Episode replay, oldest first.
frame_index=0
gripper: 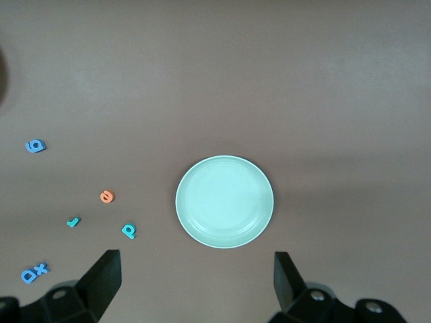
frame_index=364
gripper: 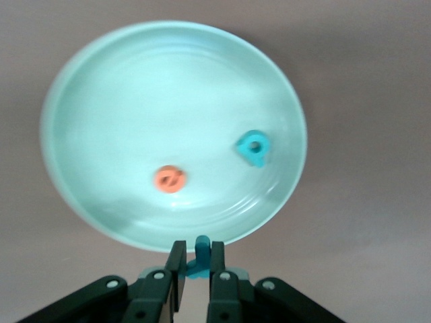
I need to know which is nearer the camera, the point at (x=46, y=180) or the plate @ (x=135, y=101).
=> the plate @ (x=135, y=101)
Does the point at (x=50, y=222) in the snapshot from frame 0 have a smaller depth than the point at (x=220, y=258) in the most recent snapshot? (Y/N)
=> N
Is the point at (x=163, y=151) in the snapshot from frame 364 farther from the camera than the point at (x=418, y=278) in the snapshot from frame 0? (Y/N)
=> N
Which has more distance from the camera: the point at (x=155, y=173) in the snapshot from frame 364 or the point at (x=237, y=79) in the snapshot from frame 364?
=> the point at (x=155, y=173) in the snapshot from frame 364
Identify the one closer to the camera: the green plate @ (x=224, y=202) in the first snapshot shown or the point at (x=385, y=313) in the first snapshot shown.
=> the point at (x=385, y=313) in the first snapshot shown
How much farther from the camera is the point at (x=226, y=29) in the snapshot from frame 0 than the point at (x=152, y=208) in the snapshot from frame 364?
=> 0.239 metres
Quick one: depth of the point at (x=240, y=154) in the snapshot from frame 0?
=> 0.533 metres
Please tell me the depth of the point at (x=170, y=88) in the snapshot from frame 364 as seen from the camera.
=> 0.198 metres
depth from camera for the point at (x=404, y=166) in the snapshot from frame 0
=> 0.536 metres
